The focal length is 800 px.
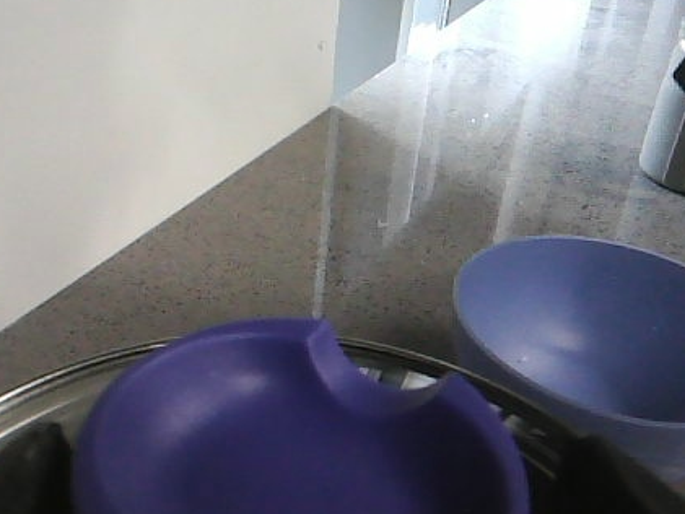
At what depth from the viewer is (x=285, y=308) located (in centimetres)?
46.7

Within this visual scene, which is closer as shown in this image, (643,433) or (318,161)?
(643,433)

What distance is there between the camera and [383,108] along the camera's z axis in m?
0.770

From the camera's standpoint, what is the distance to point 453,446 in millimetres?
120

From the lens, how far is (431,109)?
0.777 metres

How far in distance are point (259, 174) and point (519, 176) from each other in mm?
213

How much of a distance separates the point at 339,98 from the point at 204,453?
2.271 feet

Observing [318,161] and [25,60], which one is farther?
[318,161]

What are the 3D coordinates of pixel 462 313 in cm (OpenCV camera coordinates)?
(5.7, 2.7, 38.3)

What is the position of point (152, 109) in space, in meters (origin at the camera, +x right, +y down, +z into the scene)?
(-0.119, -0.092, 0.497)

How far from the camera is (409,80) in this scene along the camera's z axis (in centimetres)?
84.8

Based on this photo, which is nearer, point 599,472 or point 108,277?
point 599,472

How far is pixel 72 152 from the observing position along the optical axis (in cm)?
43.8

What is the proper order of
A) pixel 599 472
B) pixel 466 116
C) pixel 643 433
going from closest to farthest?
1. pixel 599 472
2. pixel 643 433
3. pixel 466 116

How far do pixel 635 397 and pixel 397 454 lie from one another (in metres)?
0.333

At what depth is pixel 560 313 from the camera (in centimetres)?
44.7

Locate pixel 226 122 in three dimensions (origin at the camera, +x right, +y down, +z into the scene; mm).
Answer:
(-85, -99, 590)

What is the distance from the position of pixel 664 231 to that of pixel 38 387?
20.43 inches

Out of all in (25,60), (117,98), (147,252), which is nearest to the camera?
(25,60)

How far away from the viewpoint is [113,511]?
3.98 inches

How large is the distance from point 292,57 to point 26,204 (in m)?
0.306

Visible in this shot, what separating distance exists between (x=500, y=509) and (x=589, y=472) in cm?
1.3

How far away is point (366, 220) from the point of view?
57.3cm
